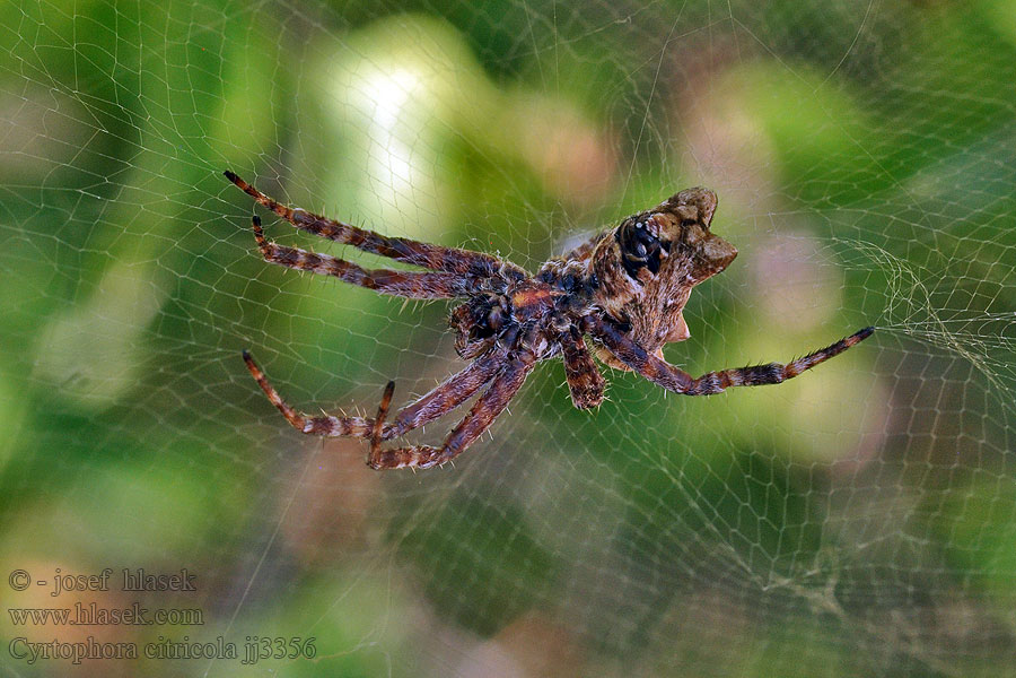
camera-to-spider located at (532, 315) distance - 0.042 meters
the spot at (164, 36) observed depth - 0.048 meters
camera-to-spot at (120, 184) distance - 0.043 meters
the spot at (210, 446) camera depth - 0.056 meters
